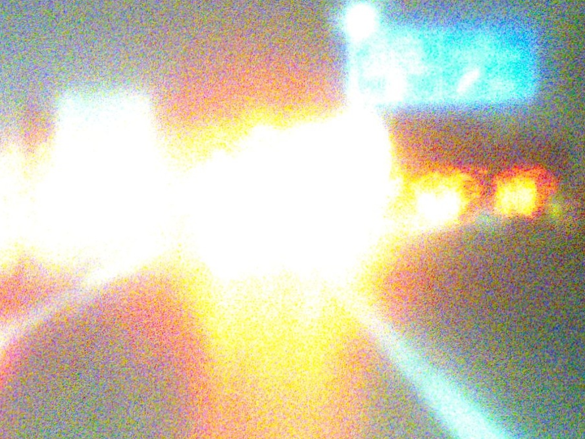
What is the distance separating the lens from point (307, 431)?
1427cm

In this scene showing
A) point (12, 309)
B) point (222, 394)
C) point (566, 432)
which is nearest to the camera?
point (566, 432)

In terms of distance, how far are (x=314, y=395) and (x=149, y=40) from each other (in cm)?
4294

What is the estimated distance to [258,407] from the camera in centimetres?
1492

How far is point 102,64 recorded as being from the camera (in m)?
58.2

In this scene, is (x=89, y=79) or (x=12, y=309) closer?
(x=12, y=309)

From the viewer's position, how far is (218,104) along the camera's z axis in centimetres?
5819

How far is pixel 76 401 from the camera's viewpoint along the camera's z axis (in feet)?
50.7

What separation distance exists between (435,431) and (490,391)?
2115 mm

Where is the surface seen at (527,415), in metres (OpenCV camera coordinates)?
(1.54, 1.28, 14.79)

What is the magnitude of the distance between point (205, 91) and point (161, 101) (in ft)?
3.87

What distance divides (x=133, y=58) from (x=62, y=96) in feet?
6.86

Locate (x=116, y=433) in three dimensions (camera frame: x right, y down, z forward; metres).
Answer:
(-1.09, 1.32, 13.98)

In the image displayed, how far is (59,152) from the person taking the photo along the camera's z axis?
58.2 m

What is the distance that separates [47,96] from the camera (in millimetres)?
58099

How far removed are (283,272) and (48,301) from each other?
9.06 meters

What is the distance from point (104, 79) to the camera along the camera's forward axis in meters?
58.2

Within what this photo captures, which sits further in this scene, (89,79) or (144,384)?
(89,79)

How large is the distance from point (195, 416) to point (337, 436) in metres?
1.16

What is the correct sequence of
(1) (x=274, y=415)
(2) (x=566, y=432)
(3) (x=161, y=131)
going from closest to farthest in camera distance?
(2) (x=566, y=432) → (1) (x=274, y=415) → (3) (x=161, y=131)

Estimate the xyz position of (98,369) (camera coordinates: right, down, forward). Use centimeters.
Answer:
(-157, 120, 1817)

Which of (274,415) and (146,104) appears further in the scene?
(146,104)

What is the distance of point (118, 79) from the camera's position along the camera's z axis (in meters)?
58.2
